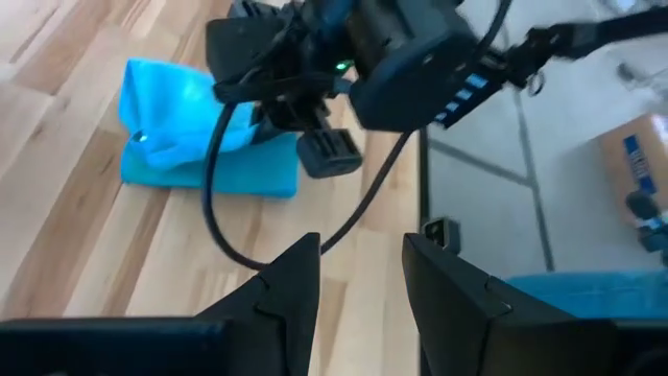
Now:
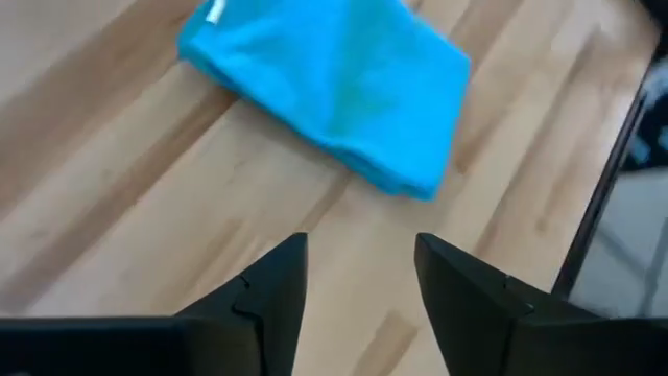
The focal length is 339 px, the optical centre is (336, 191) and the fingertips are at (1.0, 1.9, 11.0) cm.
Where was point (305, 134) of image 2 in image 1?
[223, 194]
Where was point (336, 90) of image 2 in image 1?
[230, 159]
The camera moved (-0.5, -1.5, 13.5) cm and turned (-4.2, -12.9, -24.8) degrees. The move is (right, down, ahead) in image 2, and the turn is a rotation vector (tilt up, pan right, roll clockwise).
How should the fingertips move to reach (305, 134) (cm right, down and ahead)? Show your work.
Same point in image 1: (223, 194)
Lens distortion: small
With the camera's turn undone = (223, 194) rotated by (4.2, 12.9, 24.8) degrees = (314, 140)
Disparity in x = 314 − 305 = 9 px, too small to triangulate
Depth by eye ≈ 22.2 cm
Right of the camera = (x − centre x) × depth / focal length = (305 − 336) × 22.2 / 339 = -2.0 cm
Down from the camera = (y − centre y) × depth / focal length = (134 − 191) × 22.2 / 339 = -3.7 cm
Offset = (right, down, depth) − fingertips = (-2.0, -3.7, 22.2) − (1.0, 1.9, 11.0) = (-3.0, -5.6, 11.2) cm
Is that point where the fingertips would close? no
